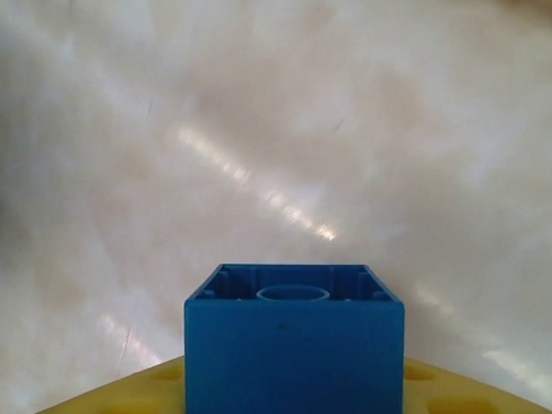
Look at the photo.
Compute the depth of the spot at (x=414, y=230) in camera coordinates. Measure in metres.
Its depth is about 0.143 m.
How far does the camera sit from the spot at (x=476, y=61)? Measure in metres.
About 0.144 m.
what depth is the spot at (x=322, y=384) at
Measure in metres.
The spot at (x=322, y=384) sits about 0.065 m away.
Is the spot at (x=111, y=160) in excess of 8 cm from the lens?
yes
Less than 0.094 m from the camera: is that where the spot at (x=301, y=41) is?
no
